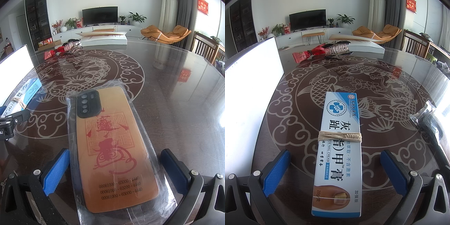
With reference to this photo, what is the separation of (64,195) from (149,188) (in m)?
0.088

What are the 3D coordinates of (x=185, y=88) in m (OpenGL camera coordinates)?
(0.158, 0.054, -0.189)

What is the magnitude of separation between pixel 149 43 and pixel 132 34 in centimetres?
238.7

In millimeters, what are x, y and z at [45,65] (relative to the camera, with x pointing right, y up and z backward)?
(-226, 162, -284)

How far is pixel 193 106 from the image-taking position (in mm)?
156

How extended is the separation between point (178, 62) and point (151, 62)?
0.122 metres

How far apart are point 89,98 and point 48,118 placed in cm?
7.5

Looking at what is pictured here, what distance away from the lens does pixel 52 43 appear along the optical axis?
1989mm

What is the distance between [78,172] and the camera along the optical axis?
0.299 feet

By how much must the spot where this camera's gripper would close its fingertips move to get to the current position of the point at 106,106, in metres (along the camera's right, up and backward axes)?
(-0.011, 0.053, -0.004)

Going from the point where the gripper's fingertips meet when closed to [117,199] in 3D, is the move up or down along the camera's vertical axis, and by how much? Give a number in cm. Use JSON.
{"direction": "down", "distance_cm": 2.8}

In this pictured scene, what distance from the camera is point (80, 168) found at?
0.287 feet

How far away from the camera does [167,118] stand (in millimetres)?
142

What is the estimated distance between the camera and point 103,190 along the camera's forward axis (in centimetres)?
7.4

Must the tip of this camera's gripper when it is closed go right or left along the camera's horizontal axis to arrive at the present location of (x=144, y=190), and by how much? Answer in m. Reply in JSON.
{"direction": "right", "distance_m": 0.025}

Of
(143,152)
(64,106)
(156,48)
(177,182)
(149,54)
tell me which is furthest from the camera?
(156,48)

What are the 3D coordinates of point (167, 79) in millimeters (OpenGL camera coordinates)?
(119, 74, -205)

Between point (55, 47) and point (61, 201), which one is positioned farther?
point (55, 47)

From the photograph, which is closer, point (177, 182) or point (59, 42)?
point (177, 182)

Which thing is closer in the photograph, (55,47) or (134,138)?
(134,138)

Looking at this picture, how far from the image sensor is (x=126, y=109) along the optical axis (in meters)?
0.126

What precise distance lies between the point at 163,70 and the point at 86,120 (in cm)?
22.6

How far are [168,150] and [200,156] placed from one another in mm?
67

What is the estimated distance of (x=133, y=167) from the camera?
86 millimetres

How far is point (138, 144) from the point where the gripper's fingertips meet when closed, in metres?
0.038

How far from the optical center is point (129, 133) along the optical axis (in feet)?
0.351

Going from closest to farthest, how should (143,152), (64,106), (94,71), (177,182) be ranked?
(177,182)
(143,152)
(64,106)
(94,71)
